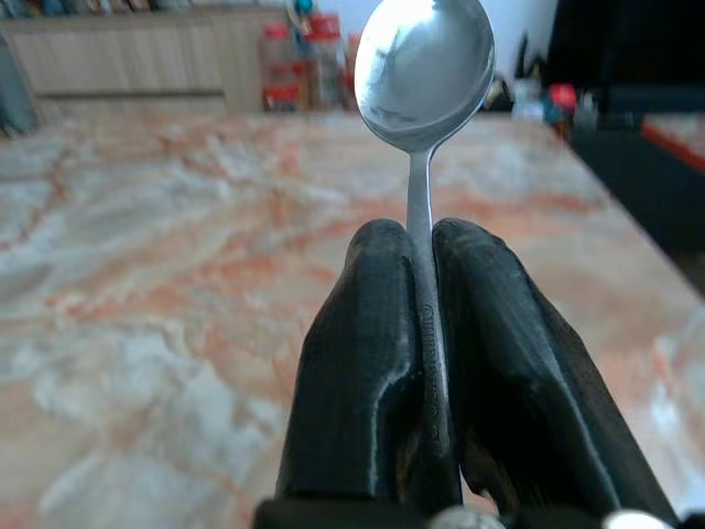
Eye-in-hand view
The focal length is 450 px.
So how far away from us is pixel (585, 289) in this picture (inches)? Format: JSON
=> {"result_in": 12.6}
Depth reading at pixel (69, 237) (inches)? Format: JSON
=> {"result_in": 16.7}
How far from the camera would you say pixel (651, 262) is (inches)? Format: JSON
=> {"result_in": 13.8}
